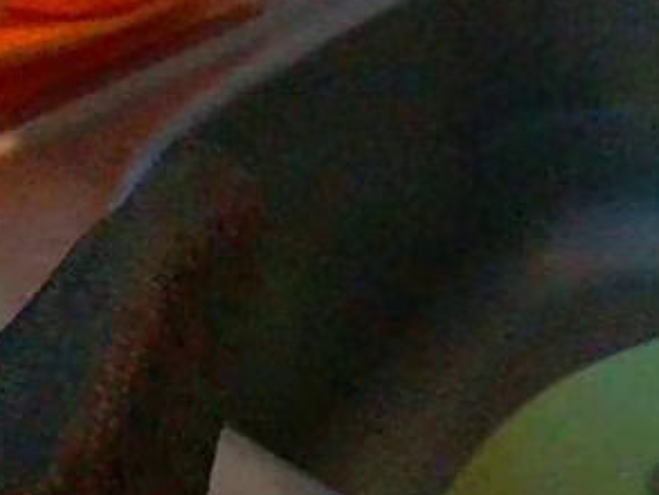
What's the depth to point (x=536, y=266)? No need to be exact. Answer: Approx. 43 cm
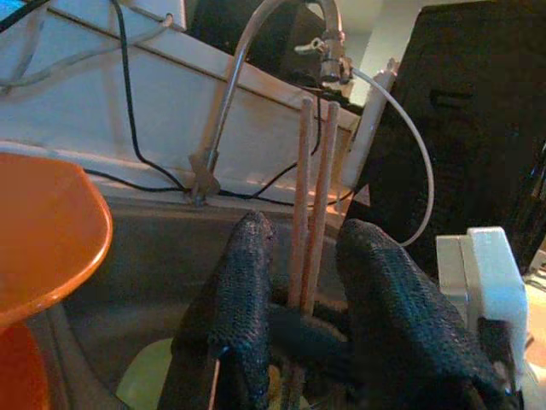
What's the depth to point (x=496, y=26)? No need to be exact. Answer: Approx. 55 cm
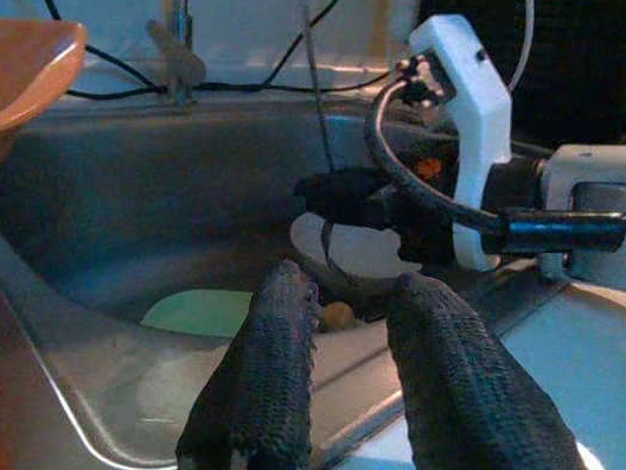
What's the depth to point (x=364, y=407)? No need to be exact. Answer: Approx. 14 cm
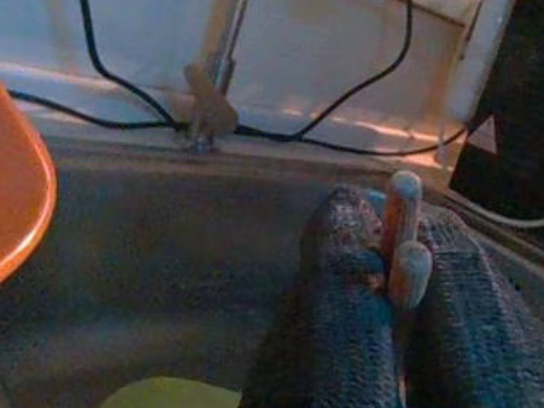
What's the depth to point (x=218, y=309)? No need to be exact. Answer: Approx. 60 cm
